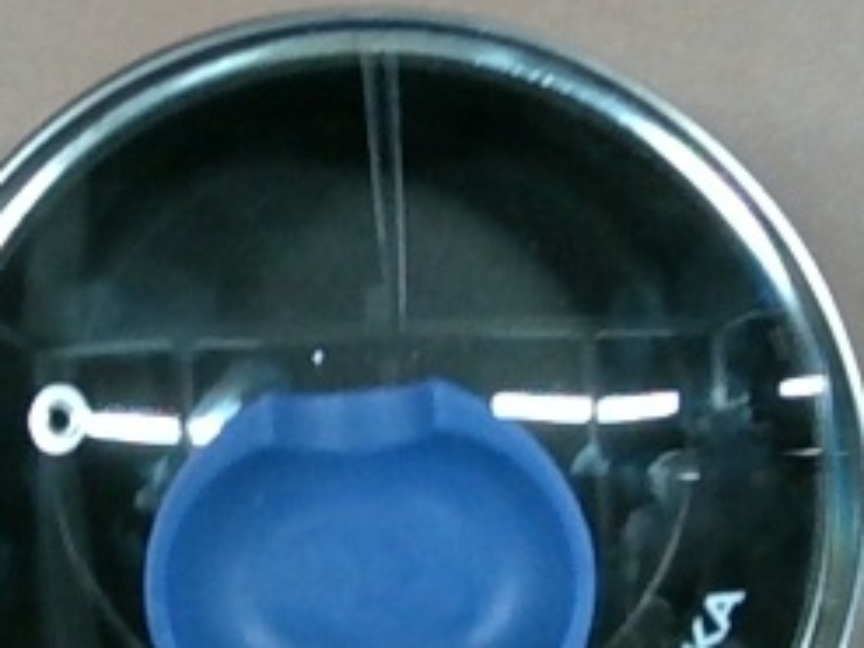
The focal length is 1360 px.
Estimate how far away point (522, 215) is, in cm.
29.8
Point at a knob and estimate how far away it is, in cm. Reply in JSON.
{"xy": [372, 593], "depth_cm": 19.2}
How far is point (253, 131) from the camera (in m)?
0.255
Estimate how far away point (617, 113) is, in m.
0.224
